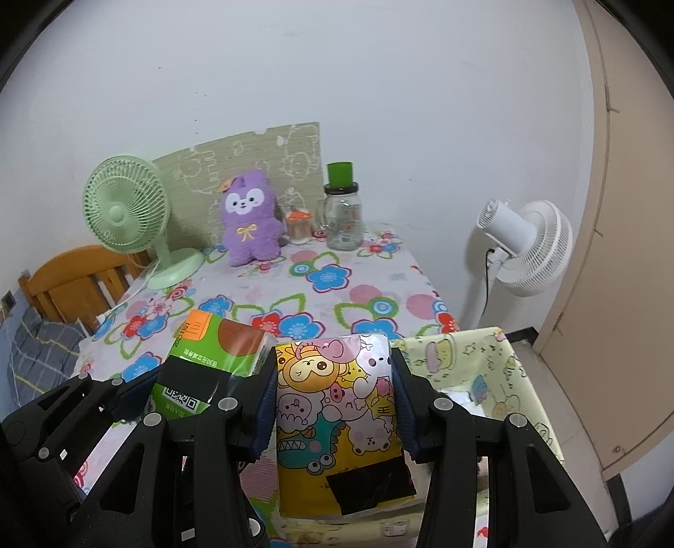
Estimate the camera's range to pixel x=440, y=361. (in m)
Looks like 0.223 meters.
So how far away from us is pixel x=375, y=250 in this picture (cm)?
Looks like 55.3 centimeters.
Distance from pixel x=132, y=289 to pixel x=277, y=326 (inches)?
Somewhere around 17.9 inches.
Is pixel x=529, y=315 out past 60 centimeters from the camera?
yes
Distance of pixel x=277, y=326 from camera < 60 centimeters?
yes
